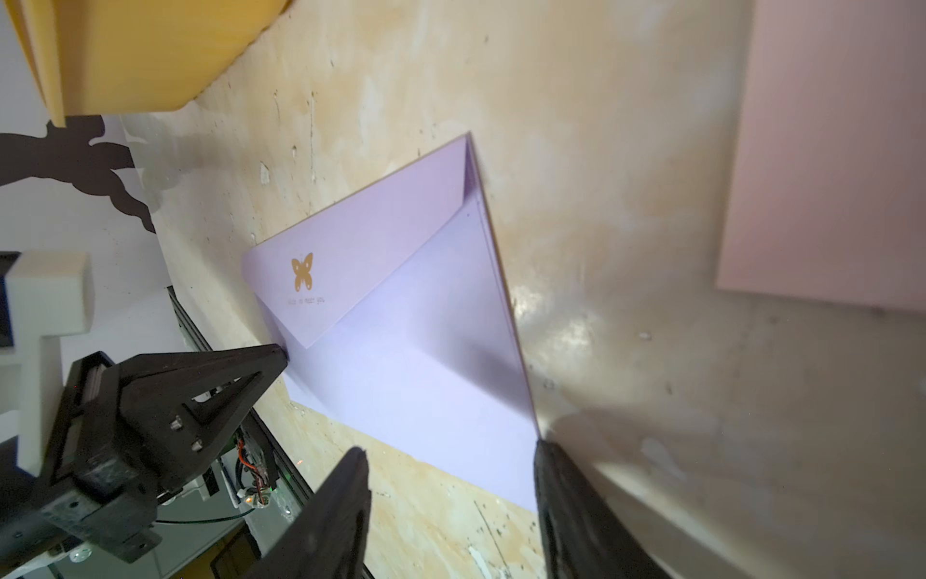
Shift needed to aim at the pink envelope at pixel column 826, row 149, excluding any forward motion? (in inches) right 2 in and up 3 in
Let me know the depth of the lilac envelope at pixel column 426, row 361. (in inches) approx. 5 in
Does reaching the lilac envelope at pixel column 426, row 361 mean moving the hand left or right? left
